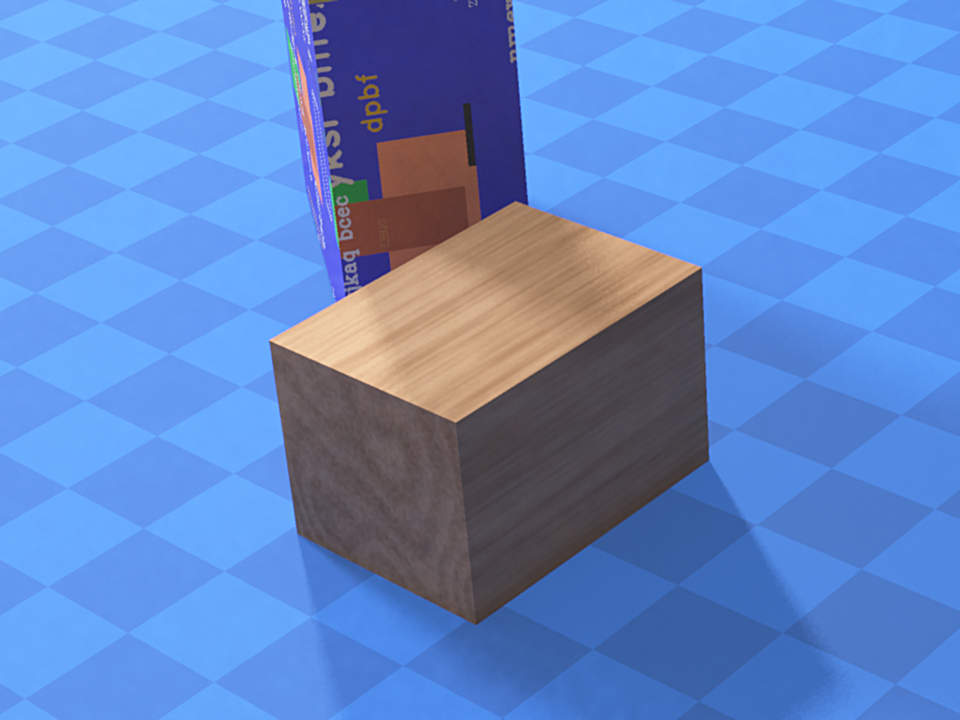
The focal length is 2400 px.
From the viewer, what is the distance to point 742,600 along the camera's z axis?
1.328 feet

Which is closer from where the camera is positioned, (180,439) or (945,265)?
(180,439)

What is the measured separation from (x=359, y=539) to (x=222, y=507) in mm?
35

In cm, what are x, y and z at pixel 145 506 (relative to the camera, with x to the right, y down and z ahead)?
(-6.2, 2.7, 44.4)

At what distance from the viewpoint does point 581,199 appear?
0.537 metres

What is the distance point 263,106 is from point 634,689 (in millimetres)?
250

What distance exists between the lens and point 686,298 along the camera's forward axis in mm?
421

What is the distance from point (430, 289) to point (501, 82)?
50 mm

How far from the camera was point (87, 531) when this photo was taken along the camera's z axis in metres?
0.439

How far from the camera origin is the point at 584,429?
41.0 centimetres

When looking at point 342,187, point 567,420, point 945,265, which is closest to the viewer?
point 567,420

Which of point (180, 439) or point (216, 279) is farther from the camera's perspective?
point (216, 279)

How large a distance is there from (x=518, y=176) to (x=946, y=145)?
0.131 m

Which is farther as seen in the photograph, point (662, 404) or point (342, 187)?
point (342, 187)

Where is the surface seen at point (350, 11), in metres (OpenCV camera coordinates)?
(-0.024, -0.064, 0.438)

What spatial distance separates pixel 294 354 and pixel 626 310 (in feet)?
0.188

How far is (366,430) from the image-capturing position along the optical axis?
1.321 feet

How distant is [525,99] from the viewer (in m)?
0.585

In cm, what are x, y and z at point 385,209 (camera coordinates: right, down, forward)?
(-1.8, -2.9, 45.9)

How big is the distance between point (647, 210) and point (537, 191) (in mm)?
27

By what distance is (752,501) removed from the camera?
43.0cm

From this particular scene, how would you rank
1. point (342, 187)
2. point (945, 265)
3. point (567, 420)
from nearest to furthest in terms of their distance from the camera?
point (567, 420)
point (342, 187)
point (945, 265)

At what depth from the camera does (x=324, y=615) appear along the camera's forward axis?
411mm
